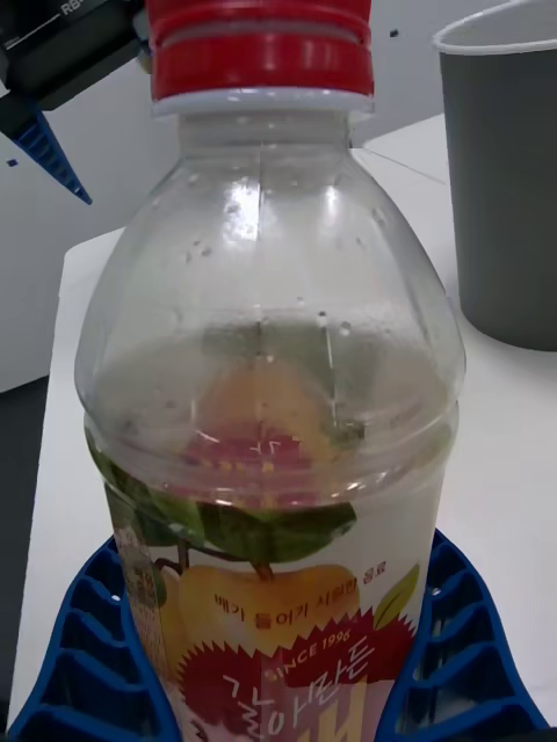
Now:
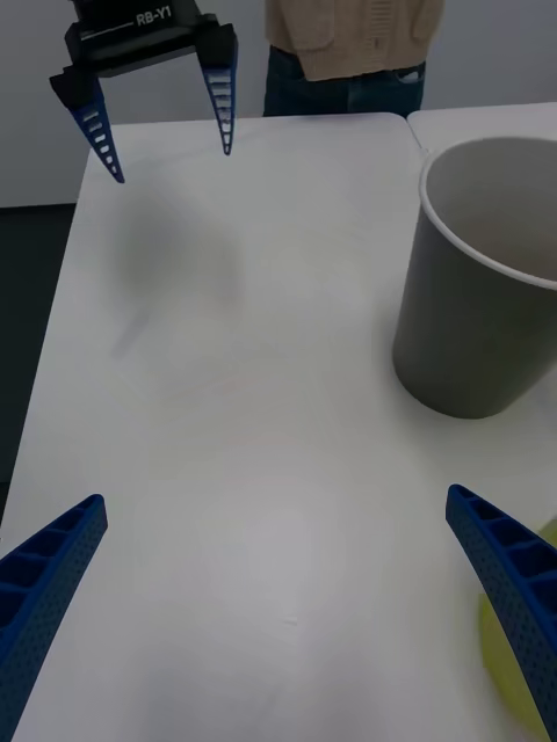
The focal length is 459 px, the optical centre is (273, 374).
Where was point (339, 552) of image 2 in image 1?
[540, 565]
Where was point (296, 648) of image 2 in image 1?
out of view
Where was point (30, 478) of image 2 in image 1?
[46, 613]
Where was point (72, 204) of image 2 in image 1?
hidden
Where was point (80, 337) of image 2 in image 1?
[83, 424]
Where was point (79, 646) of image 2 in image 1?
out of view
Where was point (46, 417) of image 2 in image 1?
[57, 526]
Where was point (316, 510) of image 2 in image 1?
[472, 518]
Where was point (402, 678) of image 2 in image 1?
out of view
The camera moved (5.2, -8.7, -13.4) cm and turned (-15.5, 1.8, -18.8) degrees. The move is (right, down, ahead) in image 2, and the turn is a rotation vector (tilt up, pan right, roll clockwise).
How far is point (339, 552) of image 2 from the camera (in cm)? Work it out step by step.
Match in image 1: (540, 565)
Lens distortion: small
Corrected for the turn = (540, 565) rotated by (15.5, -1.8, 18.8) degrees = (450, 495)
Disparity in x = 450 - 339 = 111 px
Pixels from centre = 450 - 273 = 177 px
Depth = (focal length * move right - pixels from centre * move ahead) / disparity = (459 * 5.2 - 177 * (-13.4)) / 111 = (2386.8 - (-2371.8)) / 111 = 4758.6 / 111 = 42.9 cm
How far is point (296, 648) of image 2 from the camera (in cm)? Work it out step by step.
Match in image 1: out of view, so can't triangulate
Depth: about 37.9 cm
